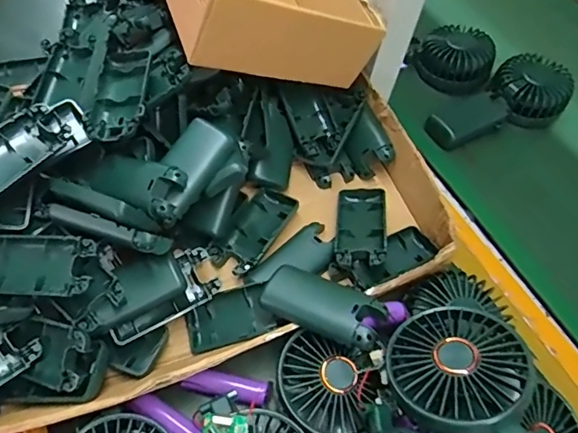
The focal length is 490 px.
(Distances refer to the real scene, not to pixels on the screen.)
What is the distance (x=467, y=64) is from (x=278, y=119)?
0.838 ft

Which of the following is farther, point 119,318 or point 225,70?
point 225,70

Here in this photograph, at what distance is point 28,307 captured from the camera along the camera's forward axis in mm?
351

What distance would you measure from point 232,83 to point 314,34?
0.09 meters

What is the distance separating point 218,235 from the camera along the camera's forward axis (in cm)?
44.0

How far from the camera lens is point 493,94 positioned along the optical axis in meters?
0.58

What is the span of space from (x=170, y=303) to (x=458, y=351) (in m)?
0.22

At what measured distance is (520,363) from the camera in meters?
0.31

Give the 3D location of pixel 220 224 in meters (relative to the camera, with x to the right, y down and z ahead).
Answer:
(-0.061, 0.008, 0.437)

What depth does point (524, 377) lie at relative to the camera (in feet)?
1.00

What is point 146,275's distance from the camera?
1.248ft

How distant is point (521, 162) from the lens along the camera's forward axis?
0.61 m

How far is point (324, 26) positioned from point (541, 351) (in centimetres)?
33.4

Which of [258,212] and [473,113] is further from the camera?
[473,113]

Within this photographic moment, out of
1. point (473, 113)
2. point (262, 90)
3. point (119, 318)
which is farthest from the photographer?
point (473, 113)

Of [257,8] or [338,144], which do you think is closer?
[257,8]

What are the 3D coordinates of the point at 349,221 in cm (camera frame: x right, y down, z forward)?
(5.6, 0.5, 46.3)

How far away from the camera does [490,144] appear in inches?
24.47

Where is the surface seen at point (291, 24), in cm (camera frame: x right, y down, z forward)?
(0.2, -15.9, 41.0)

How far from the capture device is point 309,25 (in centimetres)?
41.6

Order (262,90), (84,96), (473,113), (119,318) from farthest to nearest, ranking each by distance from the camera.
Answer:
(473,113)
(262,90)
(84,96)
(119,318)

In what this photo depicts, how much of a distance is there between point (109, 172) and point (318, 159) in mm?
196

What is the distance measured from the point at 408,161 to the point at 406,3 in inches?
5.69
